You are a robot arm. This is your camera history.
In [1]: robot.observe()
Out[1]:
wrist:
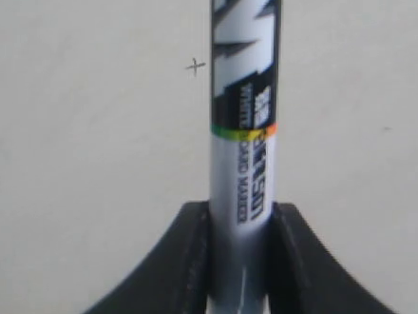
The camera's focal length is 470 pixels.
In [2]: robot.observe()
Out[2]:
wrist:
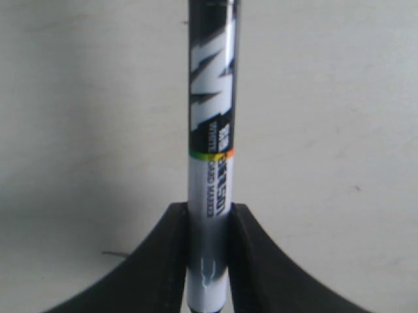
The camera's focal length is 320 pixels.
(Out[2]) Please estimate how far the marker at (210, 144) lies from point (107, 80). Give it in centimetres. Approximately 5.5 centimetres
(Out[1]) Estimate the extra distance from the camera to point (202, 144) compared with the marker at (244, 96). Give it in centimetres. Approximately 15.2 centimetres
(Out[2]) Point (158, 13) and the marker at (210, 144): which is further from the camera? Point (158, 13)
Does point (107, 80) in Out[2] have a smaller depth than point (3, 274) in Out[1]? Yes
